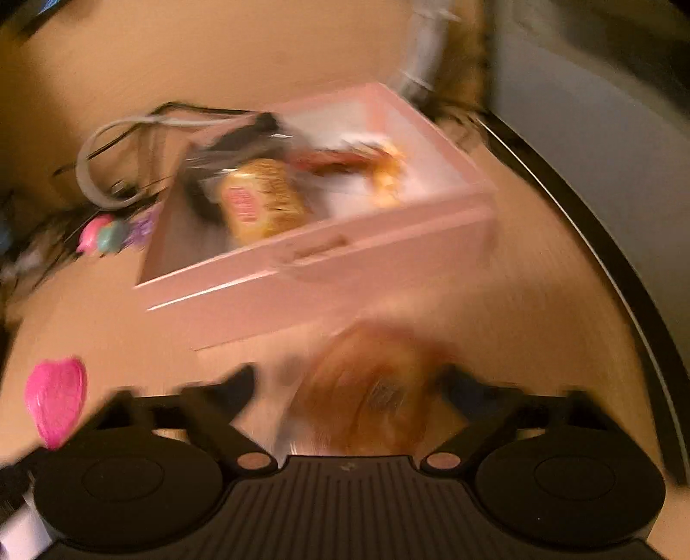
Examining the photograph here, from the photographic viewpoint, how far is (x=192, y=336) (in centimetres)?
17.5

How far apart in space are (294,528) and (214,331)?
0.499 ft

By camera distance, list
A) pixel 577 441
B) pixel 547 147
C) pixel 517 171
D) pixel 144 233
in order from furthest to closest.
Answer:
pixel 144 233 → pixel 517 171 → pixel 547 147 → pixel 577 441

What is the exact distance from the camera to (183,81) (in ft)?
0.848

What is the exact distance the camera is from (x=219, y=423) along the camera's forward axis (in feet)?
0.231

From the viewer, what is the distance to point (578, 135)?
0.155m

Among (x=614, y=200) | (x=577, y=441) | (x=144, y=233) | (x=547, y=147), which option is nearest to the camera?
(x=577, y=441)

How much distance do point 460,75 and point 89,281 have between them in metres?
0.448

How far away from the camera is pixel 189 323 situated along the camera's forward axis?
0.545 feet

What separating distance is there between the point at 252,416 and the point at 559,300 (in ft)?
0.599

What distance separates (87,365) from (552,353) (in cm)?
32.1

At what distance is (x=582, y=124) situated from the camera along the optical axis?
14.7 centimetres

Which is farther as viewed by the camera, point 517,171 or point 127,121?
point 127,121

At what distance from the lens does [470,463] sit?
57 millimetres

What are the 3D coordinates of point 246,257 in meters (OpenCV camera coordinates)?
(-0.047, -0.018, 0.143)

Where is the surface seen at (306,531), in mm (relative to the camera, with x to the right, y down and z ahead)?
(-7, 36, 40)

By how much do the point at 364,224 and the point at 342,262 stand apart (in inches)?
0.90

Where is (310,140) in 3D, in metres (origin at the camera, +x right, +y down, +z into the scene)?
(-0.037, -0.147, 0.280)

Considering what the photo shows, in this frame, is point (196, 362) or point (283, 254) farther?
point (196, 362)

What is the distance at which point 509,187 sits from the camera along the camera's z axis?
0.220 meters

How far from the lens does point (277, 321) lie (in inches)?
7.01

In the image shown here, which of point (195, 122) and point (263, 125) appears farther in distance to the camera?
point (195, 122)

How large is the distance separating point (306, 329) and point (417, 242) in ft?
0.252
